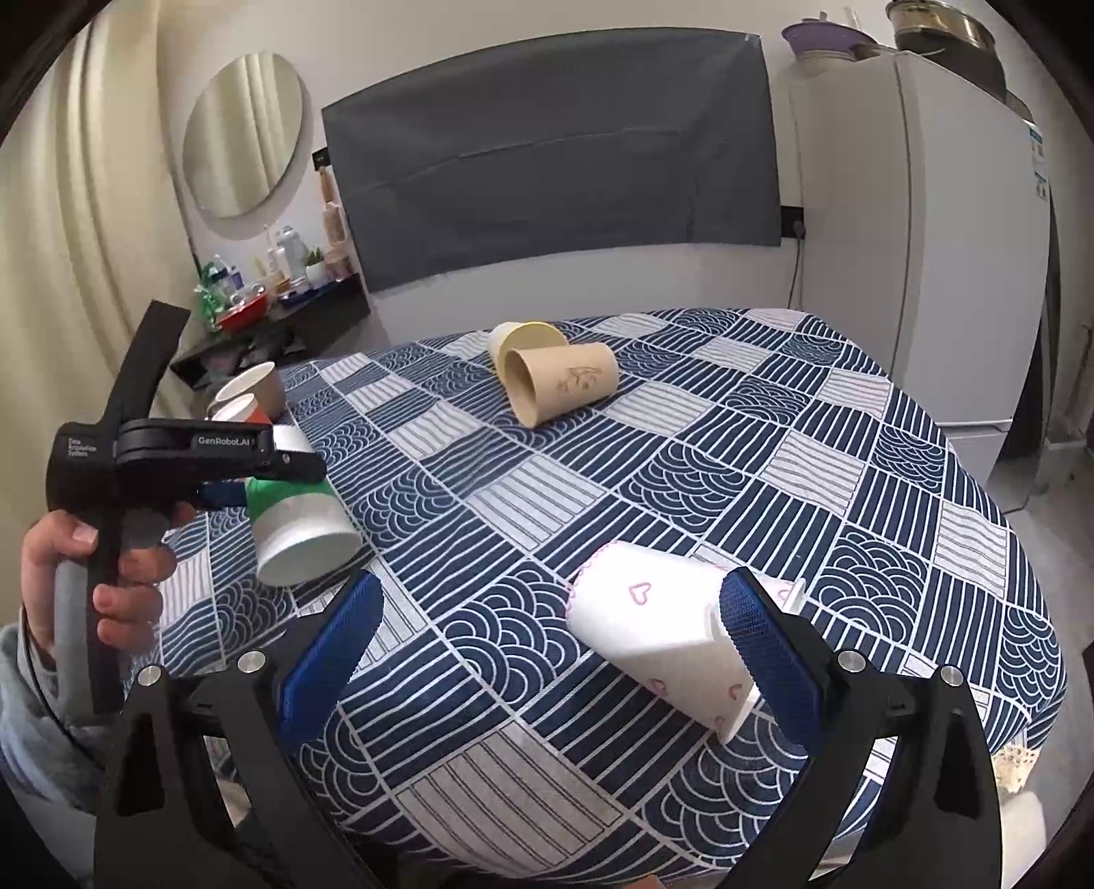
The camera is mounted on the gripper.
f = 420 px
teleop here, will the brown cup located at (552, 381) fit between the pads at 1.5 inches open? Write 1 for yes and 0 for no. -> 0
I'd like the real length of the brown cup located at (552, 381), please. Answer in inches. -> 4.1 inches
